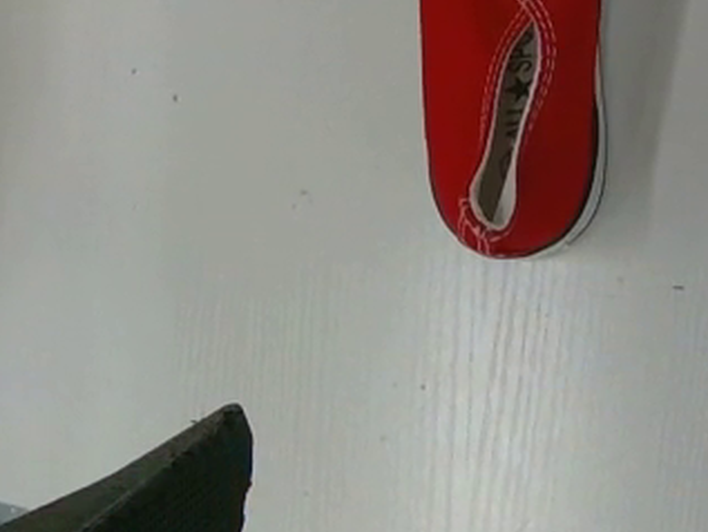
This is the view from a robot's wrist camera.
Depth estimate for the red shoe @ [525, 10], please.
Its depth is about 27.2 cm.
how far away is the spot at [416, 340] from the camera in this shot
Close to 35.5 cm.
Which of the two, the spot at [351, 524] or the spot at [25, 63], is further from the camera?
It's the spot at [25, 63].
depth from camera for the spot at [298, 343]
It's 38.3 cm away.
